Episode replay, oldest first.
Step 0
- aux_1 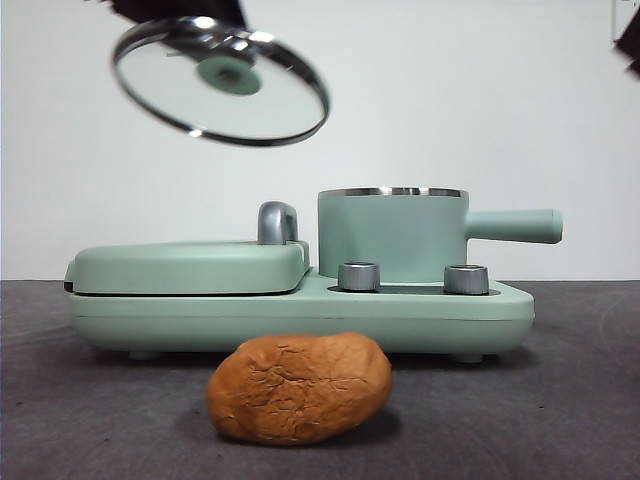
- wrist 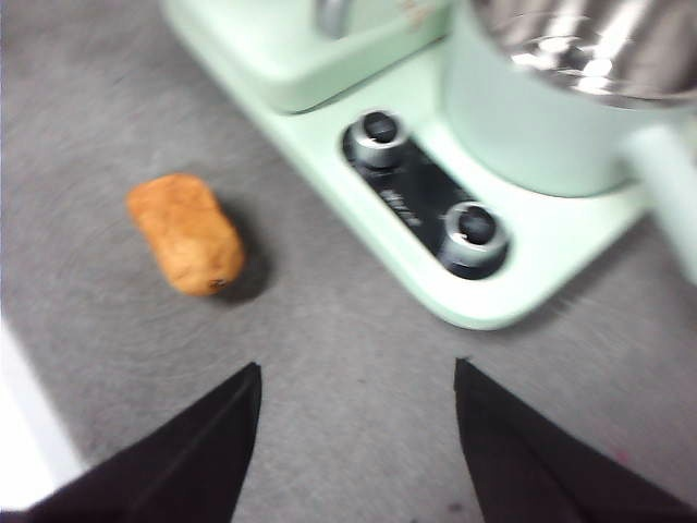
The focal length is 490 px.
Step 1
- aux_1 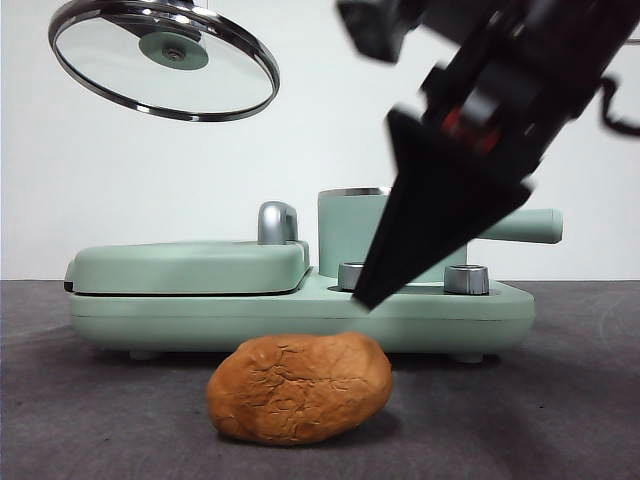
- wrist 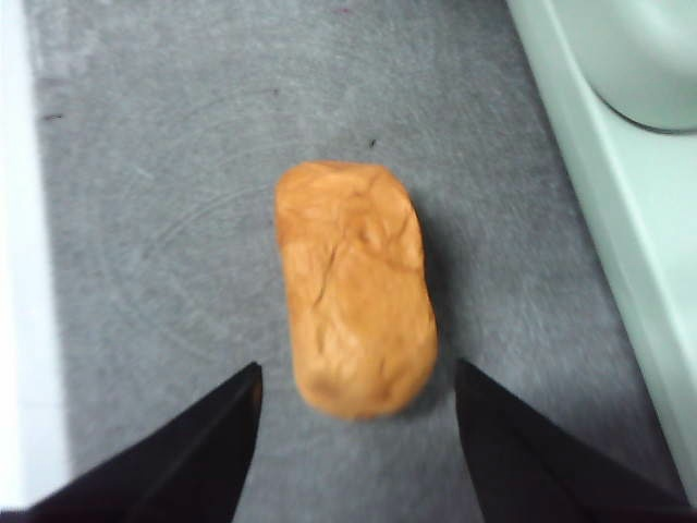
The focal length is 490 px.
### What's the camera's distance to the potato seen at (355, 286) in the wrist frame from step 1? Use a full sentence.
The estimated depth of the potato seen at (355, 286) in the wrist frame from step 1 from the camera is 151 millimetres.

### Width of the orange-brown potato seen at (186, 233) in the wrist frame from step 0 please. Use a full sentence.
The orange-brown potato seen at (186, 233) in the wrist frame from step 0 is roughly 48 millimetres across.

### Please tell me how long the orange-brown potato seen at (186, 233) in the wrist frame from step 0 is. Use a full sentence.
A ruler laid along the orange-brown potato seen at (186, 233) in the wrist frame from step 0 would read about 82 millimetres.

